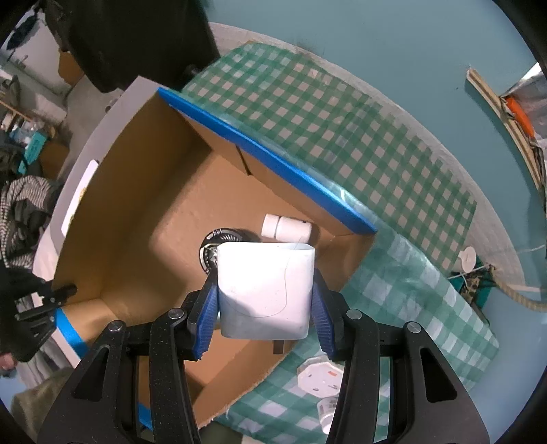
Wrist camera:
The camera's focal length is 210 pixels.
- Checking: how far is point x=130, y=307 from my camera right now, in millimeters? A rough figure will do.
- about 242 millimeters
- Point to a white rounded square plastic block, then give the depth in millimeters.
- x=265, y=290, 101 millimeters
- Depth estimate for the cloth @ x=325, y=120, please. Answer in millimeters. A rough figure will do.
- about 592 millimeters
- Find the depth of point x=261, y=292. Answer in millimeters. A rough figure will do.
- about 101 millimeters
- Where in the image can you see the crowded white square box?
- crowded white square box not found
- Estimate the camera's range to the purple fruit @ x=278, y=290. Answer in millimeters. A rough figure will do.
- not in view
- How far would I have to move to get from the bottle @ x=286, y=227 to point x=210, y=210 in a straight line, in millimeters? A rough figure will do.
- about 96 millimeters
